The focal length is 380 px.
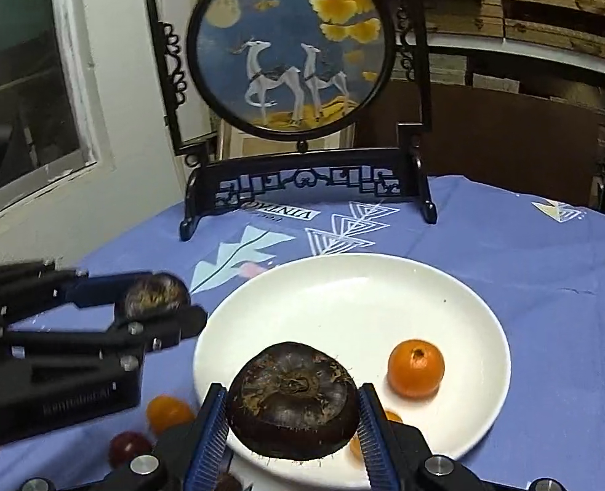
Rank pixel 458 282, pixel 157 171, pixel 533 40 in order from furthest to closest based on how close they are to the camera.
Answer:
pixel 157 171, pixel 533 40, pixel 458 282

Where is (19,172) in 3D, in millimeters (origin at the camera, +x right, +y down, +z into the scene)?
(-1029, -310, 1095)

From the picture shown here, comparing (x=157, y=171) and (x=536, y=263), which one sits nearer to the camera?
(x=536, y=263)

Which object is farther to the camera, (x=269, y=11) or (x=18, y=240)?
(x=18, y=240)

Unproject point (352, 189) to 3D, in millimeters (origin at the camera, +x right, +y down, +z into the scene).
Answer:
(81, -92, 606)

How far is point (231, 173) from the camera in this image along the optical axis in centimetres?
59.5

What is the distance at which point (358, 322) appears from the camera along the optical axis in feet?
1.135

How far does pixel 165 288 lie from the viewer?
0.628 feet

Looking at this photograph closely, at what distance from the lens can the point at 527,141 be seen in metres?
0.997

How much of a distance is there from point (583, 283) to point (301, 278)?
33.5 centimetres

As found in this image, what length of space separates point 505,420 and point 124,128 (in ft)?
4.916

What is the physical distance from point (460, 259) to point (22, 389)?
45.2cm

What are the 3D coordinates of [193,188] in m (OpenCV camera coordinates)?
(-0.169, -0.092, 0.573)

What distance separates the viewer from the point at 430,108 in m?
0.530

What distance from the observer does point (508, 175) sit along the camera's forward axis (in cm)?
107.3

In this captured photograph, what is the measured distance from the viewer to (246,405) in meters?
0.100

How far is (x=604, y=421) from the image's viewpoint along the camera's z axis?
0.208 metres

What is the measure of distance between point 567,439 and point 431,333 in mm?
155

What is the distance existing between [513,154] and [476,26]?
42.5cm

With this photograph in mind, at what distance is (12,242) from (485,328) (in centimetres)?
138.4

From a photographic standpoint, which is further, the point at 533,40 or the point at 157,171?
the point at 157,171

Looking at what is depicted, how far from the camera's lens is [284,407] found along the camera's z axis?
9.9 cm

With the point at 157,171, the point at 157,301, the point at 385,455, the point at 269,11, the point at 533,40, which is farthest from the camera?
the point at 157,171
